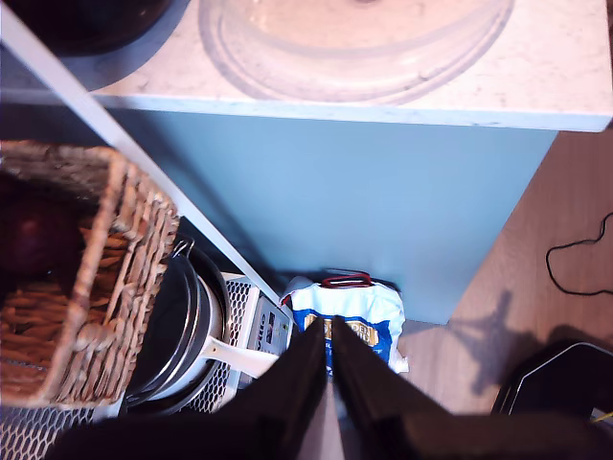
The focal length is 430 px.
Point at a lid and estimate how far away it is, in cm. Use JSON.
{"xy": [316, 50], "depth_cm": 36.7}
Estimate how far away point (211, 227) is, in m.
0.55
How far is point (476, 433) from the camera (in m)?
0.05
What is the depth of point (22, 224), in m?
0.38
